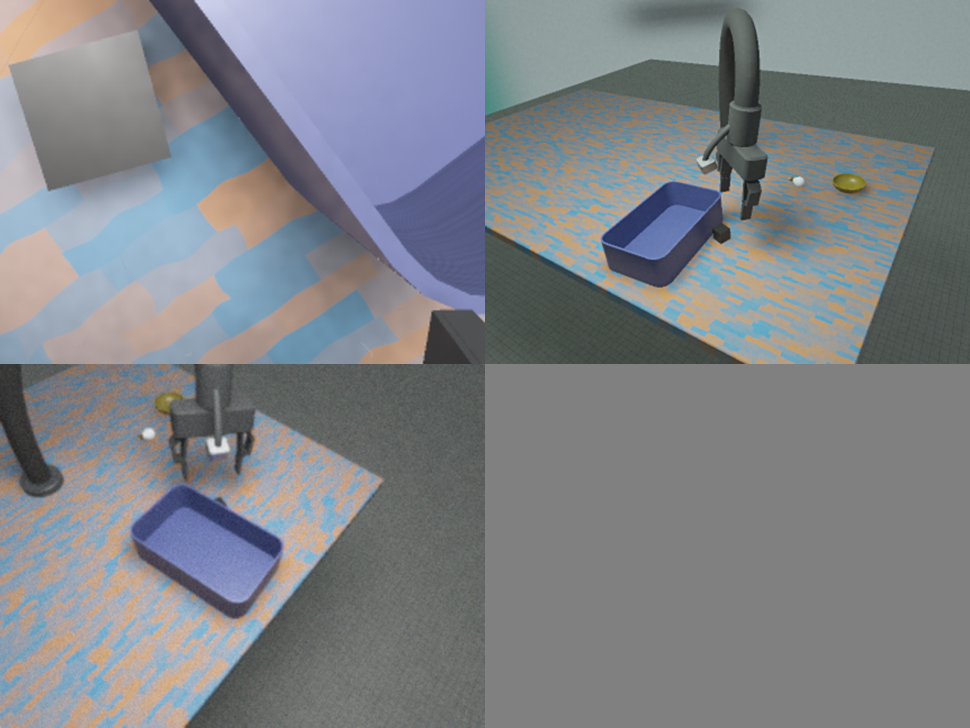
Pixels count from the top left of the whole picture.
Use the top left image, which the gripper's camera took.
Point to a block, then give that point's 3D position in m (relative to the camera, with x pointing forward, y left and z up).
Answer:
(91,110), at (0.154, 0.035, 0.017)

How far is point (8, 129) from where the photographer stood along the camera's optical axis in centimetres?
18.0

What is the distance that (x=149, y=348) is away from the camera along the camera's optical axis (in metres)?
0.200

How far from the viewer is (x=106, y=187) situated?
188 mm

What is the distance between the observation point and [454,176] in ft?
0.631

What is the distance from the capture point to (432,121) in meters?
0.198

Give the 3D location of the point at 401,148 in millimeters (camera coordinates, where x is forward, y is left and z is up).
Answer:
(198, -45, 9)

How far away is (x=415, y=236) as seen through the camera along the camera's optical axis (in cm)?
17.0

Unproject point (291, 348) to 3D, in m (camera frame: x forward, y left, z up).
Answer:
(0.208, -0.015, -0.051)

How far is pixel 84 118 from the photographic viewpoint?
15.4cm

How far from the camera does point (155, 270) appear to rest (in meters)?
0.195
